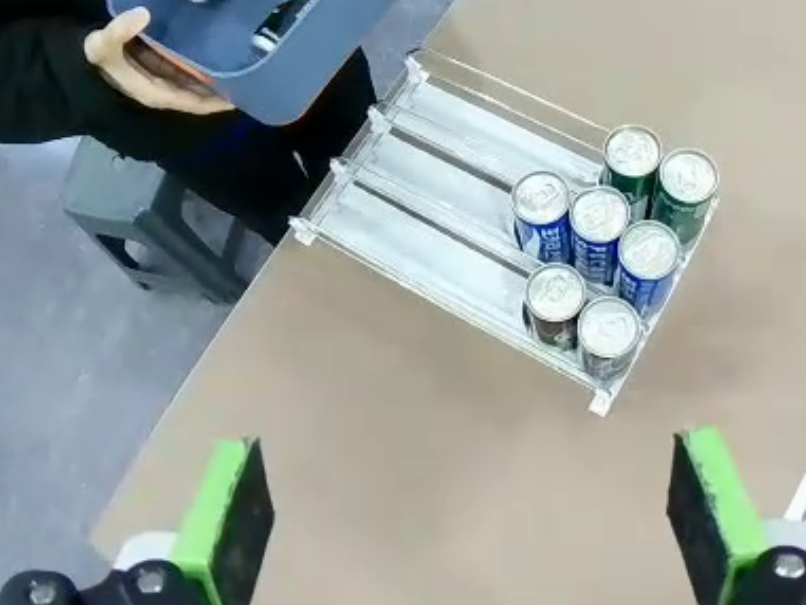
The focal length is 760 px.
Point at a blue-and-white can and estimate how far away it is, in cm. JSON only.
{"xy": [540, 199], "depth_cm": 65.0}
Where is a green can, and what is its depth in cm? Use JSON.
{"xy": [686, 185], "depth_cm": 63.5}
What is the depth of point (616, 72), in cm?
84.7
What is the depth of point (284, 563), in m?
0.68
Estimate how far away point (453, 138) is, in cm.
83.9
